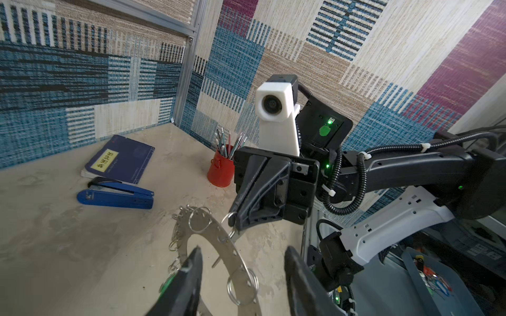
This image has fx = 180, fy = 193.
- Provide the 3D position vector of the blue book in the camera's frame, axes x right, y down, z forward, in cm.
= (-36.3, 2.6, 52.7)
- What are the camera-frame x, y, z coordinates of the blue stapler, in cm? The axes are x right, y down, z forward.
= (-31.5, 8.8, 41.6)
